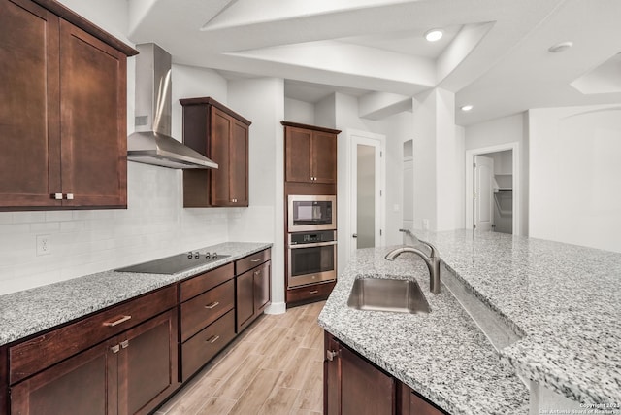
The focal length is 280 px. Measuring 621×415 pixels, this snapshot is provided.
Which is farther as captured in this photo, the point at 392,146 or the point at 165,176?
the point at 392,146

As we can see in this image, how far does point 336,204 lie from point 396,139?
185 cm

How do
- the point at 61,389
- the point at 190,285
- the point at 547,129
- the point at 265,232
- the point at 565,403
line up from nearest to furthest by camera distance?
the point at 565,403, the point at 61,389, the point at 190,285, the point at 265,232, the point at 547,129

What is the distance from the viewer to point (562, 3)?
72.1 inches

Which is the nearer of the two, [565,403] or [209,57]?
[565,403]

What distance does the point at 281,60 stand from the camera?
270 cm

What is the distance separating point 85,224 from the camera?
193 cm

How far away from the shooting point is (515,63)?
283 centimetres

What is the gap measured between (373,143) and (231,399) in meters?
3.81

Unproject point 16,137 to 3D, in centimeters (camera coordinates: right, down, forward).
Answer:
(-131, -31, 126)

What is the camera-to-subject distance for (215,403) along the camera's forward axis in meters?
1.96

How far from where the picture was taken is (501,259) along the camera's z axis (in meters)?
1.56

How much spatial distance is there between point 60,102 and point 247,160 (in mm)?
2156

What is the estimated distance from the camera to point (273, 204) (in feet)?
11.7

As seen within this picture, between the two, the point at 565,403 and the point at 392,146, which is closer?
the point at 565,403

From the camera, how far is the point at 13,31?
1265 millimetres

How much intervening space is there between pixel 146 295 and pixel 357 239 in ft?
10.3

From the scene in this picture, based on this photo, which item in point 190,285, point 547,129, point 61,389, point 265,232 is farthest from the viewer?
point 547,129

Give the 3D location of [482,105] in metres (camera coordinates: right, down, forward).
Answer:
(2.48, -1.47, 4.09)

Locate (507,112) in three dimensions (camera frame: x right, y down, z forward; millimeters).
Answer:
(3083, -1485, 4426)

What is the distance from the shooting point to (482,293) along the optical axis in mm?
995

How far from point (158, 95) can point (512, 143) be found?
16.7 ft

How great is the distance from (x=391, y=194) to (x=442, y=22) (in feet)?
9.87
